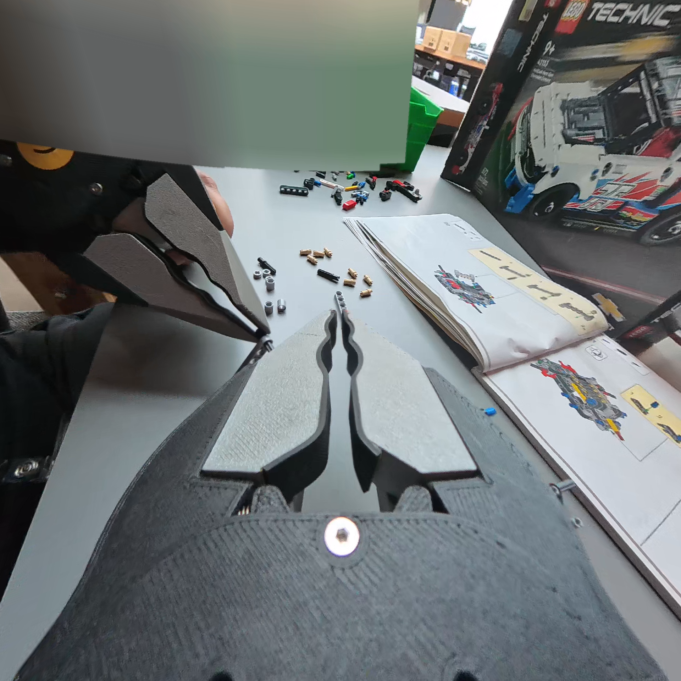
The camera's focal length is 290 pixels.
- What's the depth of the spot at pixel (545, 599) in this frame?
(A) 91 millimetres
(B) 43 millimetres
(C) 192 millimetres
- (B) 43 millimetres
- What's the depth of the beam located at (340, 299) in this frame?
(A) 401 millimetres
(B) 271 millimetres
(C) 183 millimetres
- (B) 271 millimetres
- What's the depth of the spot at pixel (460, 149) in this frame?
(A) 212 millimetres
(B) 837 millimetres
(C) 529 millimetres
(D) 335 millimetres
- (C) 529 millimetres
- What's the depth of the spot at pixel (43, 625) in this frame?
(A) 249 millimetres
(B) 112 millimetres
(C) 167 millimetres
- (B) 112 millimetres
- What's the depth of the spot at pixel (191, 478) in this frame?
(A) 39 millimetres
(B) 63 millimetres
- (B) 63 millimetres
